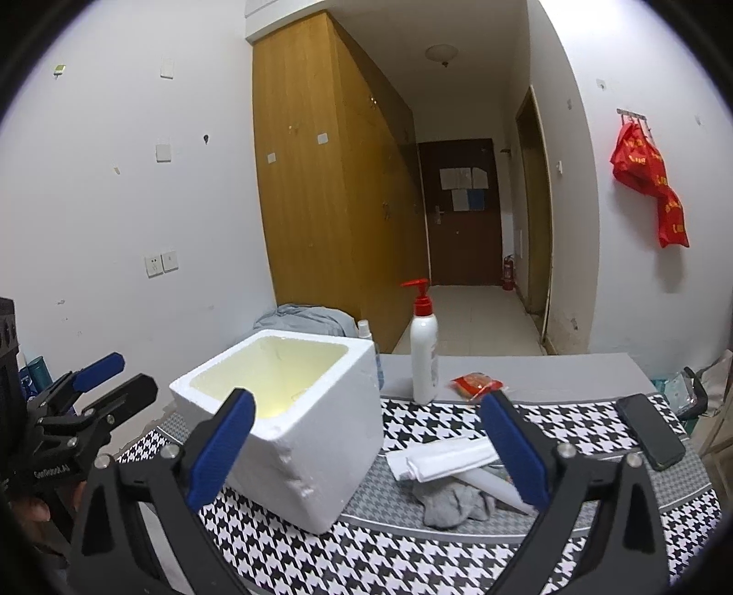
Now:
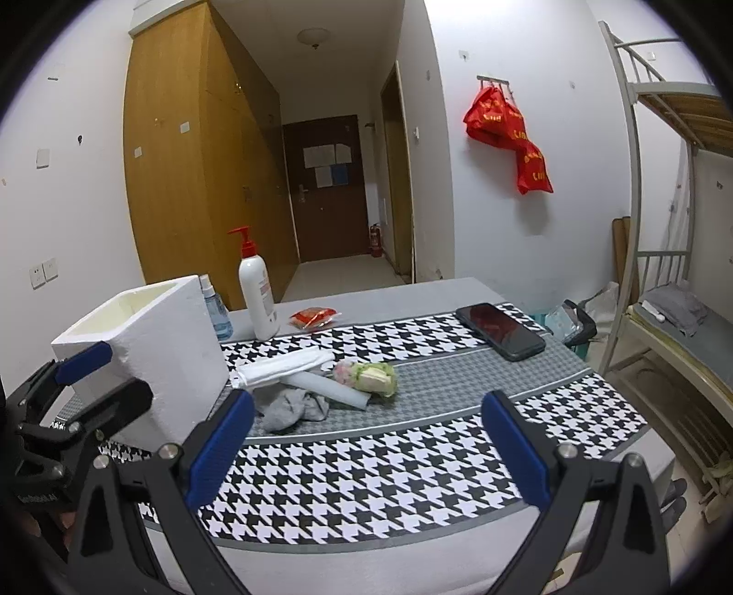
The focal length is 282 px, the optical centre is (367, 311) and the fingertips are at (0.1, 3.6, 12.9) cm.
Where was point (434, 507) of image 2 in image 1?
out of view
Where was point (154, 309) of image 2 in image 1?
[326, 395]
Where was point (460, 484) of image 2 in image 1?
out of view
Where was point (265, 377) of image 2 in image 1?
[441, 474]
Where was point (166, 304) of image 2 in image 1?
[339, 386]
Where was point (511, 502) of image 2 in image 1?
out of view
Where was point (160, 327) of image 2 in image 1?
[331, 412]
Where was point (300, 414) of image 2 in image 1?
[468, 515]
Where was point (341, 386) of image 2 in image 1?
[511, 487]
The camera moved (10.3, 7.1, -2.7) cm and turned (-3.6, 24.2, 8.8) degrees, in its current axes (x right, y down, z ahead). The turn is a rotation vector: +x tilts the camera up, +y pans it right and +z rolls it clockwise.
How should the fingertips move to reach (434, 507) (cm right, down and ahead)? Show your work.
Same point in image 1: out of view, so can't triangulate
Depth by eye ≈ 18.6 cm
Right of the camera ≈ 5.5 cm
Down from the camera ≈ 16.2 cm
Offset = (right, down, depth) - fingertips = (5.5, 16.2, 18.6) - (0.1, 3.6, 12.9) = (5.4, 12.6, 5.7) cm
Would closing now pinch that exact spot? no
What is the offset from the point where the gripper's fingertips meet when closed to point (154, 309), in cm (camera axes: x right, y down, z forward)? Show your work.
Same point in image 1: (326, 395)
Lens distortion: large, but it mostly cancels out here
Corrected for the turn = (326, 395) rotated by (3.6, -24.2, -8.8) degrees = (206, 404)
Shift in y = 404 - 309 = 95 px
Pixels from centre = 404 - 311 = 93 px
Depth = (focal length * move down - pixels from centre * move ahead) / shift = (282 * 7.1 - 93 * (-2.7)) / 95 = (2002.2 - (-251.1)) / 95 = 2253.3 / 95 = 23.7 cm
Right of the camera ≈ -22.6 cm
Down from the camera ≈ -0.3 cm
Offset = (right, down, depth) - fingertips = (-22.6, -0.3, 23.7) - (0.1, 3.6, 12.9) = (-22.7, -3.9, 10.8) cm
Would closing now pinch that exact spot? no
